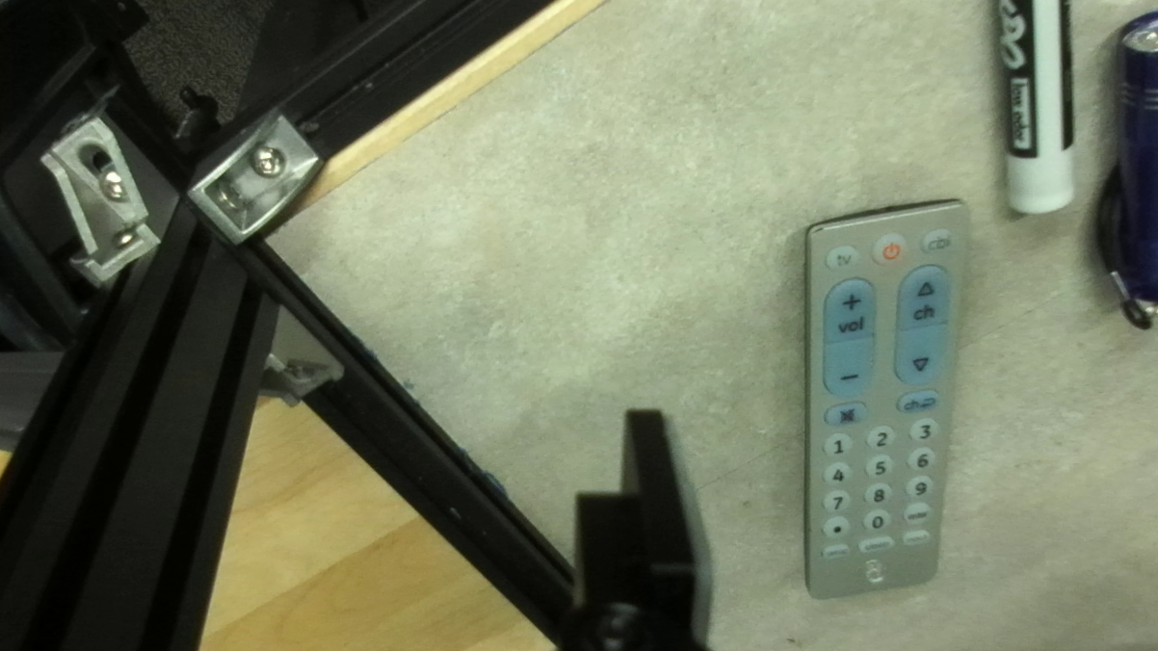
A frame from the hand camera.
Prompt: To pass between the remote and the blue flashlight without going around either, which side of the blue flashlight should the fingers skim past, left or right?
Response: Left

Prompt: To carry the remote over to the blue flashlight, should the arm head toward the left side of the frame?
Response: No

